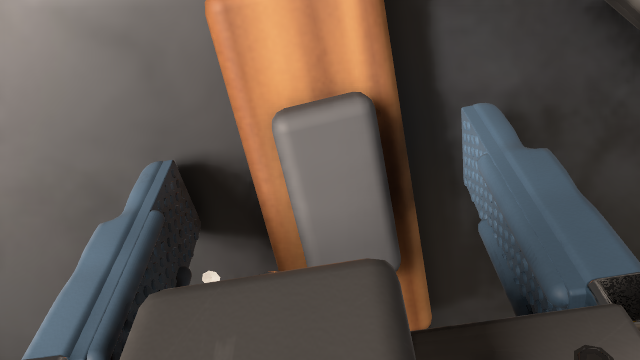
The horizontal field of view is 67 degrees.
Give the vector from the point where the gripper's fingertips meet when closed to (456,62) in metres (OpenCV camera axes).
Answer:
(0.046, -0.036, 0.005)

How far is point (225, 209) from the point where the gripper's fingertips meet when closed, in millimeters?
39

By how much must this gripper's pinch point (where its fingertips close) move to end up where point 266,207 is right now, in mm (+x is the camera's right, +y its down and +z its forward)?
(-17, 12, -8)

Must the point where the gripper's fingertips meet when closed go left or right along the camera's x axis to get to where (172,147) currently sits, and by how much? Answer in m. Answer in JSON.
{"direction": "left", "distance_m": 0.050}

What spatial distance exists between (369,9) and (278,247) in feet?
0.254

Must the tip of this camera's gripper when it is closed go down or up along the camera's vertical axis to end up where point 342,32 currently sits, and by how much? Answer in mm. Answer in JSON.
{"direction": "up", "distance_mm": 37}

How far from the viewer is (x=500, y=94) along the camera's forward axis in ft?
0.556

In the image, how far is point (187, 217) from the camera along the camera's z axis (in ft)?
0.512

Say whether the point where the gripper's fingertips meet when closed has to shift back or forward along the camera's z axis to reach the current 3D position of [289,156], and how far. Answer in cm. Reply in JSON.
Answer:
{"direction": "back", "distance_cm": 2.4}

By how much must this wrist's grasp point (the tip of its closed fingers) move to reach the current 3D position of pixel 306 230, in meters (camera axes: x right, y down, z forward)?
(-0.005, 0.018, -0.015)

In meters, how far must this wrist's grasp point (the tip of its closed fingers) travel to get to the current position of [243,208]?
0.034

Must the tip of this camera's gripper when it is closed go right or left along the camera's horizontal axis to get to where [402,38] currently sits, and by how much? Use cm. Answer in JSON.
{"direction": "right", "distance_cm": 2.7}

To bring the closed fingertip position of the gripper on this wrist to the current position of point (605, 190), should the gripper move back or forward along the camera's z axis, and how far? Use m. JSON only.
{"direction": "forward", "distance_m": 0.031}

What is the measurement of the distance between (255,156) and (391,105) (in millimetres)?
43

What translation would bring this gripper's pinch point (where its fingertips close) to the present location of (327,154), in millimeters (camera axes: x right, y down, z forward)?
(2, -4, -23)

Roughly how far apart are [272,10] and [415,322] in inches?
4.55

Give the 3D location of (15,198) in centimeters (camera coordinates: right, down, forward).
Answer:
(-10.1, 0.6, 15.9)

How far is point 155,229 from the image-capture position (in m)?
0.128

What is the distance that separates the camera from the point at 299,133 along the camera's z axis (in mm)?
132

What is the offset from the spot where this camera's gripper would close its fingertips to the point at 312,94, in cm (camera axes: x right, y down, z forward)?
(-0.3, -2.1, -2.0)
